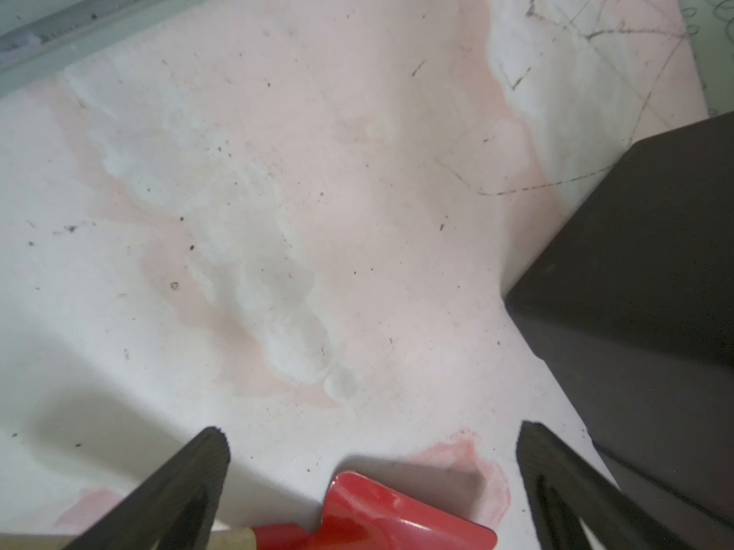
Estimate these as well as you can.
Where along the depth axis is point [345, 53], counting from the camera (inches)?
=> 5.1 in
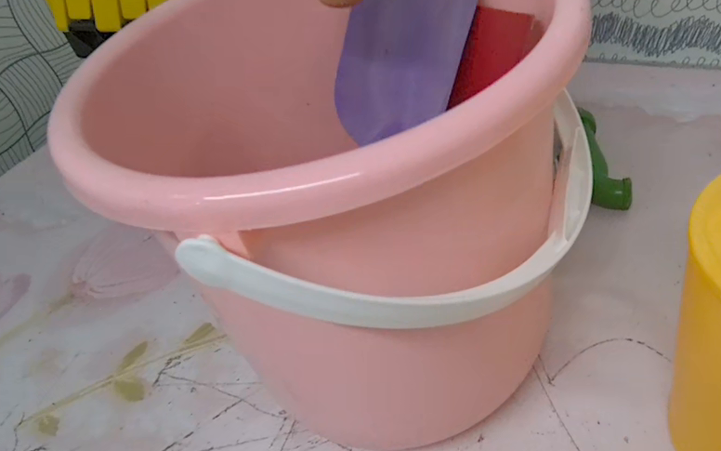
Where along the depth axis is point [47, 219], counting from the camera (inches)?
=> 24.1 in
